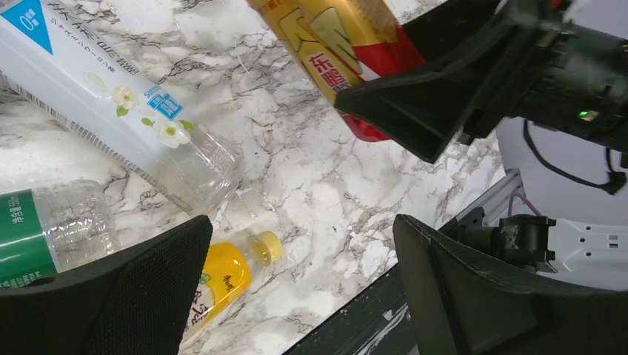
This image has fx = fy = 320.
Relative to the camera, the spot at pixel <301, 165> sits at a depth of 14.7 inches.
The Euclidean distance from the spot at pixel <187, 143> to the spot at pixel <142, 279> measures 6.2 inches.
Taking depth into account, the spot at pixel <103, 205> and the spot at pixel <105, 313> are 6.3 inches apart.
